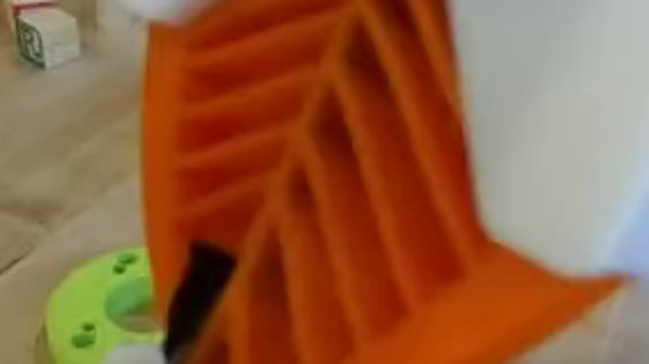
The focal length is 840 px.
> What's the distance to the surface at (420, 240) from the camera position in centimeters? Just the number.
11.0
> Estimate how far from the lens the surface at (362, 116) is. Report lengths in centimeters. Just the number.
11.7
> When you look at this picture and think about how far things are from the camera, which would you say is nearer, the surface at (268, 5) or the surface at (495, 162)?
surface at (495, 162)
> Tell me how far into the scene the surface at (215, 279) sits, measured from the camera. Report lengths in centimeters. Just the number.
14.0
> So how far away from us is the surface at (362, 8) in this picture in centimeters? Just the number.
11.8
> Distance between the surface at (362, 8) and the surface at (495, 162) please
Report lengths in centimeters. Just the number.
3.4
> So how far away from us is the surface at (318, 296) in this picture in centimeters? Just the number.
12.0
